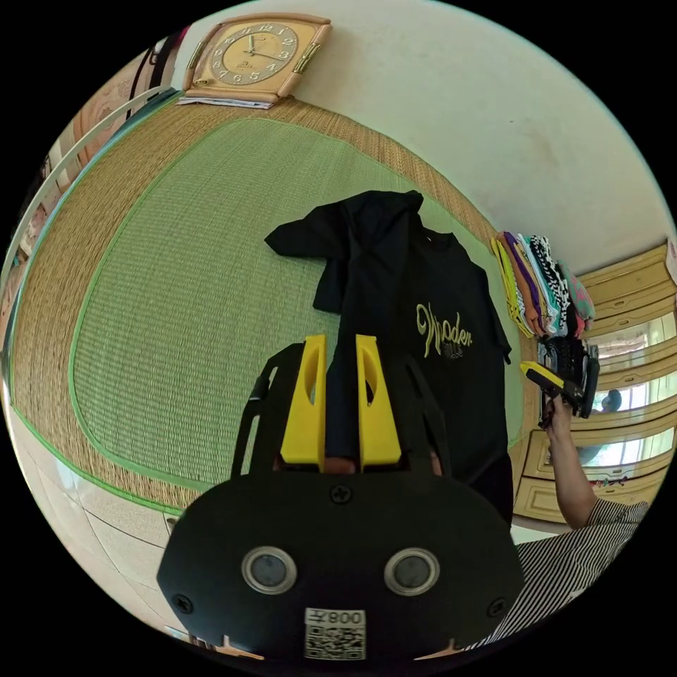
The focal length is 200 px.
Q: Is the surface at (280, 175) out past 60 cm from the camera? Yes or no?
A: No.
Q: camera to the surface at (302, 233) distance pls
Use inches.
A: 10.1 in.
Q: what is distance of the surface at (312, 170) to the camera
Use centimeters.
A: 30.1 cm.
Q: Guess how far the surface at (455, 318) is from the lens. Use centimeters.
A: 39.5 cm.
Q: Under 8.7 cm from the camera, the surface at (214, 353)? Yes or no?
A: No.
